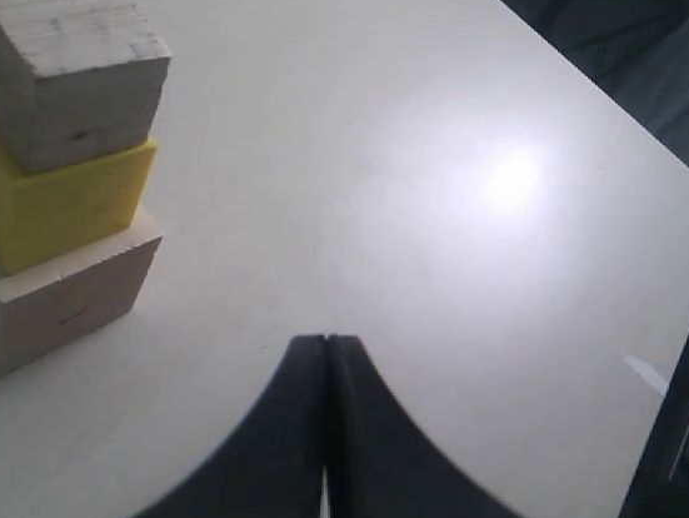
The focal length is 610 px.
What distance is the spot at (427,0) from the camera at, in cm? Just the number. 76.5
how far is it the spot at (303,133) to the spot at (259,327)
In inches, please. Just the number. 7.8
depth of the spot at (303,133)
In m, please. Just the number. 0.522
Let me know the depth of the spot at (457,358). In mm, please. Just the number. 461
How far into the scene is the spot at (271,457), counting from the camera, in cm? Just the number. 7.7
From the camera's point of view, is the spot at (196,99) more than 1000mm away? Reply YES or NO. NO
